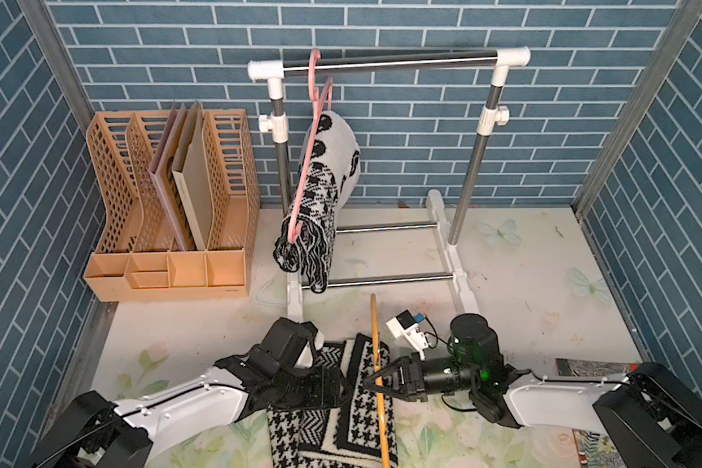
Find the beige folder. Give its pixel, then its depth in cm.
(193, 184), 89.8 cm
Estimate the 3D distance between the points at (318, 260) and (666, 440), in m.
0.566
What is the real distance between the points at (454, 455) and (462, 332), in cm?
27.6
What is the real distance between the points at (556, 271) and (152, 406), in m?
0.950
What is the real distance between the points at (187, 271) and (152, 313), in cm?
11.7
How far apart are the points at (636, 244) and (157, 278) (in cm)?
105.7
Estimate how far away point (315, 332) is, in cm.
84.5
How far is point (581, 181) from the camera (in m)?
1.224
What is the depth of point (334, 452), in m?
0.800
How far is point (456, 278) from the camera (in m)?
1.049
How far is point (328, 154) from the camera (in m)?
0.872
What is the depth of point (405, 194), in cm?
124.1
